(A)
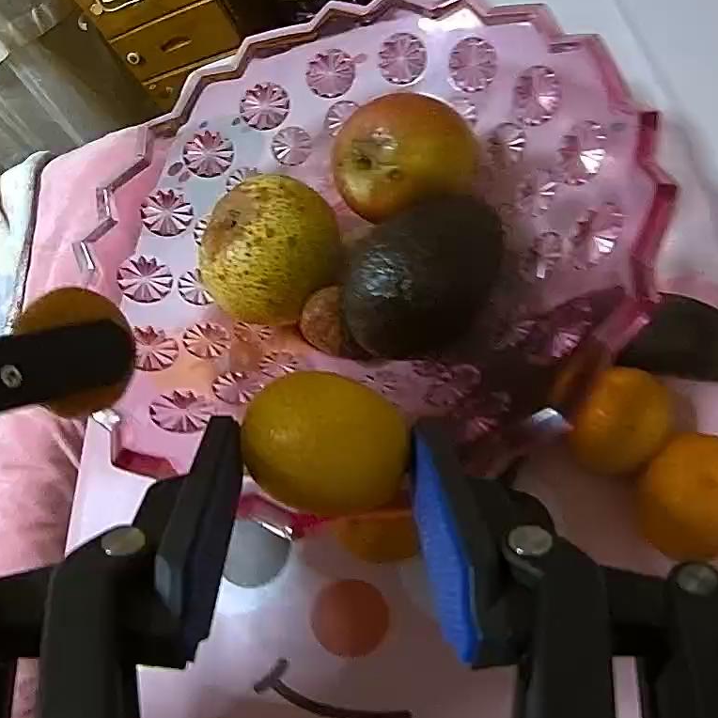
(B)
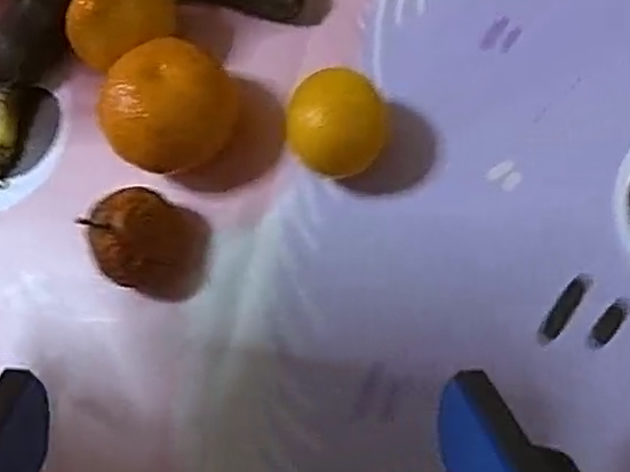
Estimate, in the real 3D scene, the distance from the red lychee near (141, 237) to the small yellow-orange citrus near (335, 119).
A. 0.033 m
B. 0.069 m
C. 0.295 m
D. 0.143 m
B

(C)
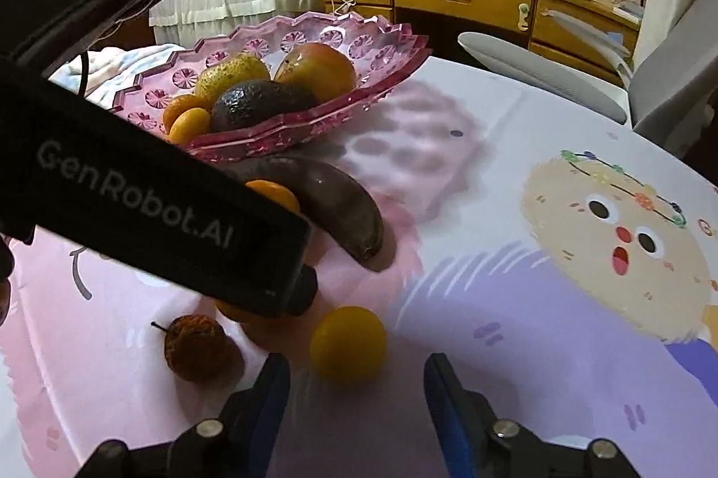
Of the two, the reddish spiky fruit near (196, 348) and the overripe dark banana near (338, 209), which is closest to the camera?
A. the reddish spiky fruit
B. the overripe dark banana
A

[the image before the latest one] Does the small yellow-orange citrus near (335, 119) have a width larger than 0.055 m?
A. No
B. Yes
A

